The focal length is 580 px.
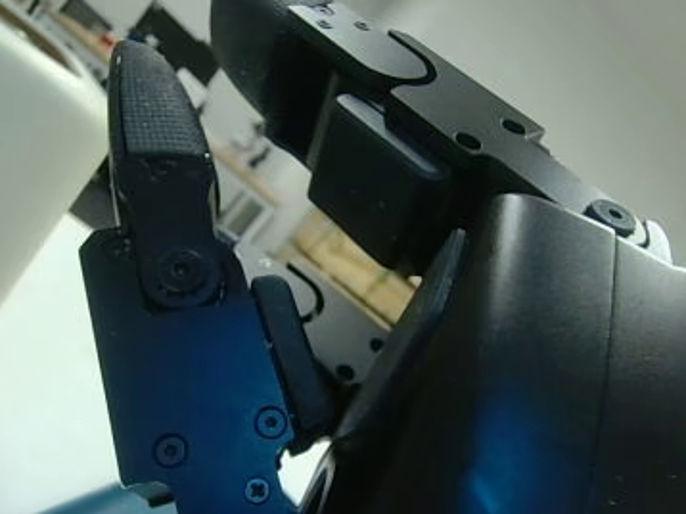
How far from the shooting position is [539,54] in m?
3.720

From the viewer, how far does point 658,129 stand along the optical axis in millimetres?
3769

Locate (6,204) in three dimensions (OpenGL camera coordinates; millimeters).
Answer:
(-104, 16, -177)

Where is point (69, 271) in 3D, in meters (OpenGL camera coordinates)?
(-0.232, -0.012, -0.481)

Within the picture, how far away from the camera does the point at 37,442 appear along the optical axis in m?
0.272

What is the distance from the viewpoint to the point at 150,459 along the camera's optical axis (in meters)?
0.071

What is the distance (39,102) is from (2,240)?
0.155 feet

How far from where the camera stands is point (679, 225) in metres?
3.884

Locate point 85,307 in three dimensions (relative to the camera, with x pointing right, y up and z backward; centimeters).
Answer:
(-20.3, -4.0, -44.2)

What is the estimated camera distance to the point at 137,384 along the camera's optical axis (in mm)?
73

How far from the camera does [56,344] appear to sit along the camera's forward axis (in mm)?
364

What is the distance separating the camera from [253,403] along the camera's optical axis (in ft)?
0.245

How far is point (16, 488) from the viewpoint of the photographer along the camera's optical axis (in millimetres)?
237
